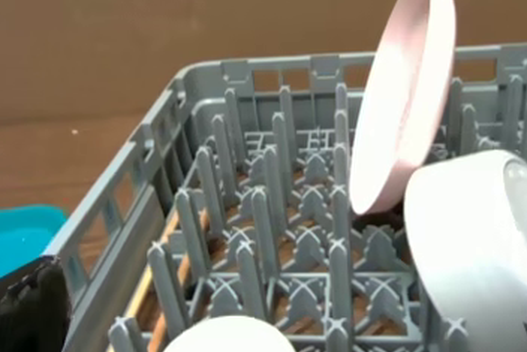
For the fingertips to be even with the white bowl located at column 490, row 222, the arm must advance 111 mm.
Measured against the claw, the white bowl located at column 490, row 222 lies right.
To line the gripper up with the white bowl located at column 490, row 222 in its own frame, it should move 88 mm to the right and 71 mm down.
